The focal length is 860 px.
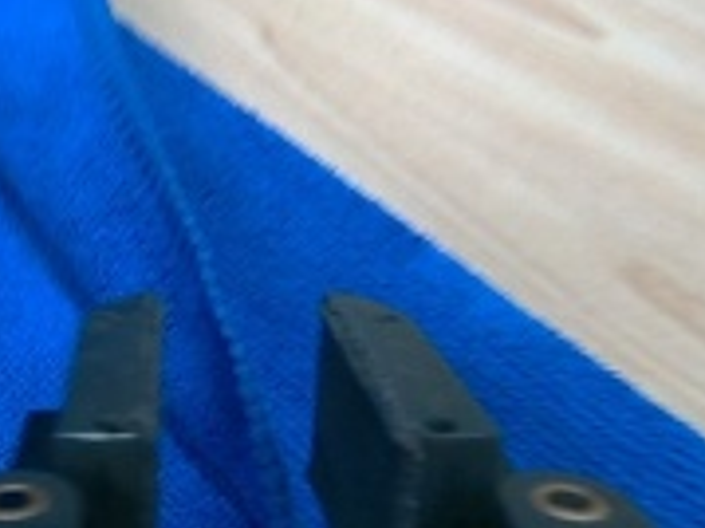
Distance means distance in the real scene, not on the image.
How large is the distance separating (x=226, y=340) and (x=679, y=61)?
0.434ft

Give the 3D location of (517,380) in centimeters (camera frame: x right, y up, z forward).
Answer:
(2.3, -1.7, 13.0)

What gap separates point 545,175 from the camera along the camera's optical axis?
184mm

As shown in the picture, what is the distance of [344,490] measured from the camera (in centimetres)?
8.7

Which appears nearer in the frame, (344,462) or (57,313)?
(344,462)

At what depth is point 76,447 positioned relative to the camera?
0.230ft

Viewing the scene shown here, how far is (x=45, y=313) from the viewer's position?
0.141 m

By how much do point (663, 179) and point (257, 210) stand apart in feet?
0.277

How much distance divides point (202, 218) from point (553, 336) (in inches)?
2.43

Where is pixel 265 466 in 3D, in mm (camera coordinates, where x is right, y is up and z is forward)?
(-12, -27, 114)

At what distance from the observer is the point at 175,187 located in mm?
145

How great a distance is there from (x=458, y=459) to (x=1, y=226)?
0.110 meters

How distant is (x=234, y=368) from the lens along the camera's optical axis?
0.407 ft

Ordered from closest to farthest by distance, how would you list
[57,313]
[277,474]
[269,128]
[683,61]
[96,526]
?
1. [96,526]
2. [277,474]
3. [57,313]
4. [269,128]
5. [683,61]

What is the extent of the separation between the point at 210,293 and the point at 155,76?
64 mm

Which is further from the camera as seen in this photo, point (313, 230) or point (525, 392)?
point (313, 230)

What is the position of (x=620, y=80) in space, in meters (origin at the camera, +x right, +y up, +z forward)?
(0.056, 0.039, 0.203)

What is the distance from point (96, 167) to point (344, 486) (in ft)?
0.294

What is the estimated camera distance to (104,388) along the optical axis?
0.078 meters

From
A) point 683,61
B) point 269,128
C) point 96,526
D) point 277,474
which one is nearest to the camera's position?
point 96,526

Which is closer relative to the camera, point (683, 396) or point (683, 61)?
point (683, 396)

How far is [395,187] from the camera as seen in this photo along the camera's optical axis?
0.577 ft

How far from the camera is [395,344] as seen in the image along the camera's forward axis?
0.296 ft
